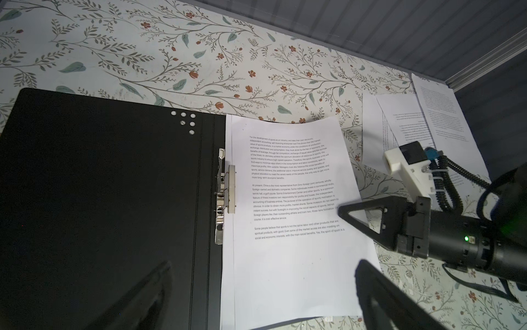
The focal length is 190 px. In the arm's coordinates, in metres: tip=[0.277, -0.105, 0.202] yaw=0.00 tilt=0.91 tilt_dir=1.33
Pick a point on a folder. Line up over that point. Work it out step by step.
Folder: at (99, 186)
Spot straight below the gripper: (223, 259)
Error right in the picture ~ -0.166 m
Error up in the picture ~ 0.085 m
Picture right, in the arm's axes = (cos(yaw), sin(yaw)) = (cos(0.00), sin(0.00)) = (1.000, 0.000)
Picture up, in the arm's axes = (-sin(yaw), cos(yaw)) = (0.000, 1.000)
Move = error right * picture right + error up * picture up = -0.166 * (1.000, 0.000) + 0.085 * (0.000, 1.000) = (-0.166, 0.085) m
Goal = tip + move = (0.277, -0.105) + (-0.166, 0.085) = (0.111, -0.020) m
Distance to move = sqrt((-0.166)**2 + 0.085**2) = 0.186 m
Lined up to begin with (within 0.02 m)? 0.186 >= 0.02, so no
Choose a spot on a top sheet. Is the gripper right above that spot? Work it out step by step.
Top sheet: at (285, 257)
Spot straight below the gripper: (223, 259)
Error right in the picture ~ 0.094 m
Error up in the picture ~ 0.000 m
Picture right, in the arm's axes = (cos(yaw), sin(yaw)) = (cos(0.00), sin(0.00)) = (1.000, 0.000)
Picture up, in the arm's axes = (-sin(yaw), cos(yaw)) = (0.000, 1.000)
Move = error right * picture right + error up * picture up = 0.094 * (1.000, 0.000) + 0.000 * (0.000, 1.000) = (0.094, 0.000) m
Goal = tip + move = (0.277, -0.105) + (0.094, 0.000) = (0.371, -0.105) m
Distance to move = sqrt(0.094**2 + 0.000**2) = 0.094 m
Lined up (within 0.02 m)? 0.094 >= 0.02, so no
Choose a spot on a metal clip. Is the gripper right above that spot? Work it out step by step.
Metal clip: at (225, 194)
Spot straight below the gripper: (223, 259)
Error right in the picture ~ -0.003 m
Error up in the picture ~ 0.084 m
Picture right, in the arm's axes = (cos(yaw), sin(yaw)) = (cos(0.00), sin(0.00)) = (1.000, 0.000)
Picture up, in the arm's axes = (-sin(yaw), cos(yaw)) = (0.000, 1.000)
Move = error right * picture right + error up * picture up = -0.003 * (1.000, 0.000) + 0.084 * (0.000, 1.000) = (-0.003, 0.084) m
Goal = tip + move = (0.277, -0.105) + (-0.003, 0.084) = (0.274, -0.021) m
Distance to move = sqrt((-0.003)**2 + 0.084**2) = 0.084 m
Lined up (within 0.02 m)? 0.084 >= 0.02, so no
